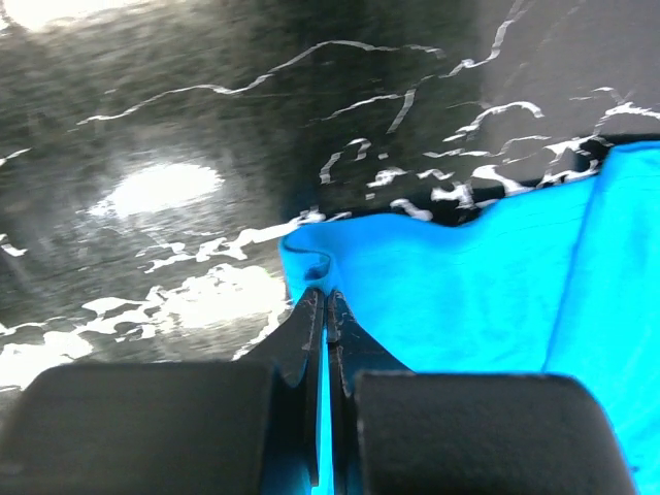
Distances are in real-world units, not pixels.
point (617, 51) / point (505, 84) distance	1.8 inches
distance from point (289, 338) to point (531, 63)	5.5 inches
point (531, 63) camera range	6.0 inches
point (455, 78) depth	6.0 inches
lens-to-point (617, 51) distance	6.1 inches
